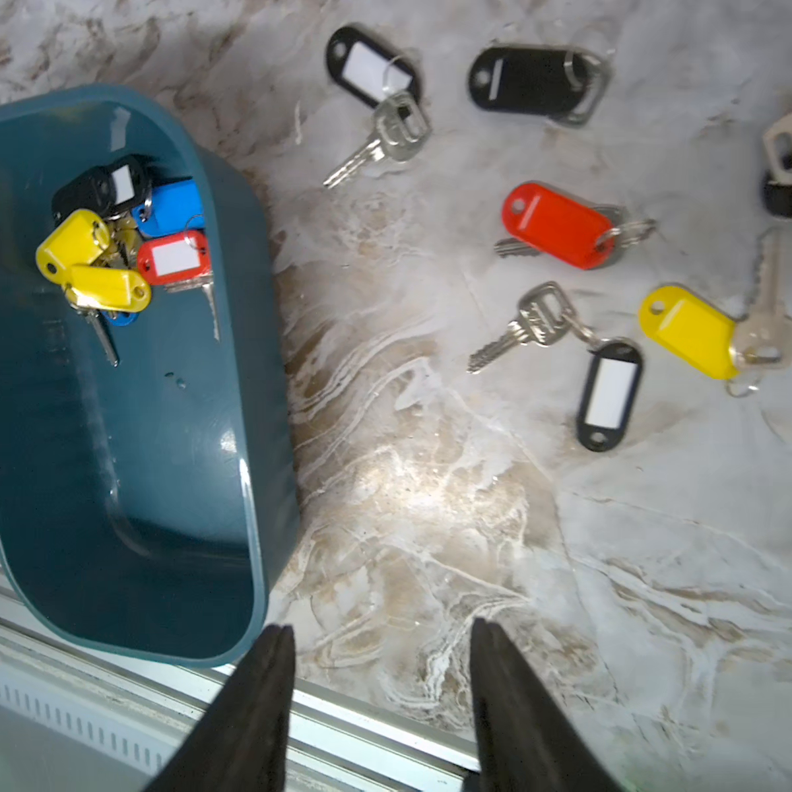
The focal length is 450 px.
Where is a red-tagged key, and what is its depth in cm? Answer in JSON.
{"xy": [548, 221], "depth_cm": 19.3}
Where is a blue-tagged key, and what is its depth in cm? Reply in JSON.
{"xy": [170, 216], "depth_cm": 23.5}
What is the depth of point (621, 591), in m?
0.22
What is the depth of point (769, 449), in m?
0.19
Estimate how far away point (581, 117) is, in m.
0.18
